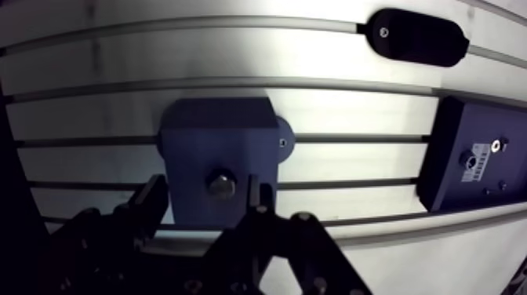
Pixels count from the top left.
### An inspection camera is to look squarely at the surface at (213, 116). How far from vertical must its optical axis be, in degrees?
about 90°

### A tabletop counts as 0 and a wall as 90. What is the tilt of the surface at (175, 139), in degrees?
about 7°

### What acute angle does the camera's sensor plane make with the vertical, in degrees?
about 64°

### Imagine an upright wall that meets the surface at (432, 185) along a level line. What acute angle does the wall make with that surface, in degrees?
about 6°

